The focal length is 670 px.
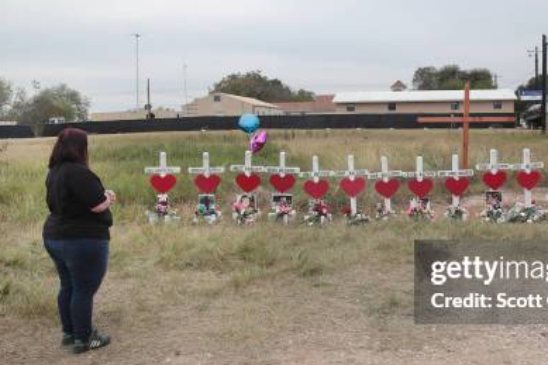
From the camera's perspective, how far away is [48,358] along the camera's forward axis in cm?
449

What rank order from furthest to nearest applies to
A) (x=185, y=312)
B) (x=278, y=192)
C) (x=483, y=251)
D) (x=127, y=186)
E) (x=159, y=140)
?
(x=159, y=140) > (x=127, y=186) > (x=278, y=192) > (x=483, y=251) > (x=185, y=312)

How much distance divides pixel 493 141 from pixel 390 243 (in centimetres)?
1467

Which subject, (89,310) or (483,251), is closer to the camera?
(89,310)

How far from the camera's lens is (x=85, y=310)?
455 centimetres

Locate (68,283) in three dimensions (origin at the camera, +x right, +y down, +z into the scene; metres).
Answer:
(-1.38, 0.68, 4.66)

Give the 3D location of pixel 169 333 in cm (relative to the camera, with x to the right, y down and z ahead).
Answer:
(-73, 107, 483)

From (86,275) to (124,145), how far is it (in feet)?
53.2

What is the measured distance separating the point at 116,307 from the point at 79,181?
62.1 inches

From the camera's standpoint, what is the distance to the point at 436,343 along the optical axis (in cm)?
430

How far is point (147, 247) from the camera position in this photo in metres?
7.51

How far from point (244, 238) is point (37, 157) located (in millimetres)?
9194

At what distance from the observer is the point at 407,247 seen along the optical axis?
23.0ft

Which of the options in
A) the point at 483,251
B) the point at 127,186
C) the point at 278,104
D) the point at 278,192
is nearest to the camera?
the point at 483,251

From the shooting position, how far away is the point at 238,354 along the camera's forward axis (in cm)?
429

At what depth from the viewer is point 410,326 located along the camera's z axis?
4.67m

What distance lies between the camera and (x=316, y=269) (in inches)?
248

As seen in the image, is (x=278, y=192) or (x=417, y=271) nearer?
(x=417, y=271)

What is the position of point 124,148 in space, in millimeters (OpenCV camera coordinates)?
(-4092, -931, 18988)

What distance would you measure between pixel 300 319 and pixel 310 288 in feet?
2.77

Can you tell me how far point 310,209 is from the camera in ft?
29.9

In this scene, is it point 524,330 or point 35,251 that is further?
point 35,251

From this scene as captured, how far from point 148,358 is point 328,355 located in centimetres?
115
